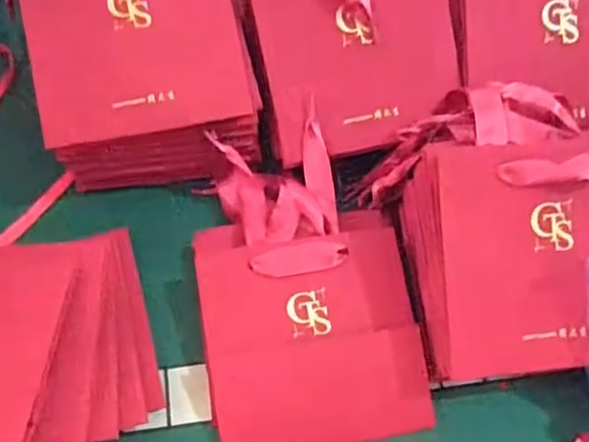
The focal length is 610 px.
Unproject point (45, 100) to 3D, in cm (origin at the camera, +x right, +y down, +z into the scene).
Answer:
(-16.4, -7.8, 41.4)

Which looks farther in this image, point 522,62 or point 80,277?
point 522,62

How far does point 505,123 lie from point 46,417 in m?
0.32

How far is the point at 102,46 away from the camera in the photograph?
0.43 metres

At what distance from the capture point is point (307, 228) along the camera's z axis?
43.6cm

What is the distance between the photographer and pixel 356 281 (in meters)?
0.41

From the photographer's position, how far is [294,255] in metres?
0.42

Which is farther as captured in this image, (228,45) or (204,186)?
(204,186)

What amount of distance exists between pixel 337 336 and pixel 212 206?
149mm

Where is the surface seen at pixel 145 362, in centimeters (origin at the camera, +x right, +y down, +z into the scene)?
(-10.0, 9.5, 40.4)

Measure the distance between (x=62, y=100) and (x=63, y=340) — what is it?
0.525 ft

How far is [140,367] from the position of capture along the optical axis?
39.9 cm

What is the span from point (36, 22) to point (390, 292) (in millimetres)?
298

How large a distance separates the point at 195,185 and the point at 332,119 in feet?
0.39

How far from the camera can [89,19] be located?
0.43m

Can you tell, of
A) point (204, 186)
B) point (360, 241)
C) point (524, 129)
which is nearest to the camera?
point (524, 129)

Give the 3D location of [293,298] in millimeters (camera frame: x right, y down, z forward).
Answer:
(-1, 53, 409)

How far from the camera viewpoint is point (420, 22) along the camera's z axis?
0.46 metres

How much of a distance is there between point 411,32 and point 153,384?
12.20 inches

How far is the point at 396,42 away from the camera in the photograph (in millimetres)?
460

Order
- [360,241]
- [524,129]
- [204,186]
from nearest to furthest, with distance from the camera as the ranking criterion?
[524,129] → [360,241] → [204,186]

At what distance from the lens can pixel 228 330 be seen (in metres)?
0.40

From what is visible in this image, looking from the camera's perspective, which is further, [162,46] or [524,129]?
[162,46]
